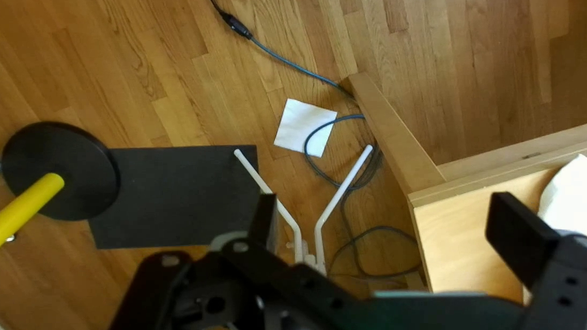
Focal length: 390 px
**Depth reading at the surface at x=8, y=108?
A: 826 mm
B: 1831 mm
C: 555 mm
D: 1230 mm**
D

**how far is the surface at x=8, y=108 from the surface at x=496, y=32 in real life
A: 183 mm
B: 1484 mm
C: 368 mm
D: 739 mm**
B

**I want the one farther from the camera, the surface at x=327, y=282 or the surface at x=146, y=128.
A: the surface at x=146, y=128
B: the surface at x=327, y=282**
A

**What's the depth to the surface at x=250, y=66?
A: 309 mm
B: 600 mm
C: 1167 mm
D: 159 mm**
C

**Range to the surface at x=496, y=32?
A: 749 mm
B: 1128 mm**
B

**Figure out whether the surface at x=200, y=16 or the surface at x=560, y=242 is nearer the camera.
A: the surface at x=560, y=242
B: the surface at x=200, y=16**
A

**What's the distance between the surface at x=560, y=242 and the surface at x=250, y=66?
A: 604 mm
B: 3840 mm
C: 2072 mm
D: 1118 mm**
D

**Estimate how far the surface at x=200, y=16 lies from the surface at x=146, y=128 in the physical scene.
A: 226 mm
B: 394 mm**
B

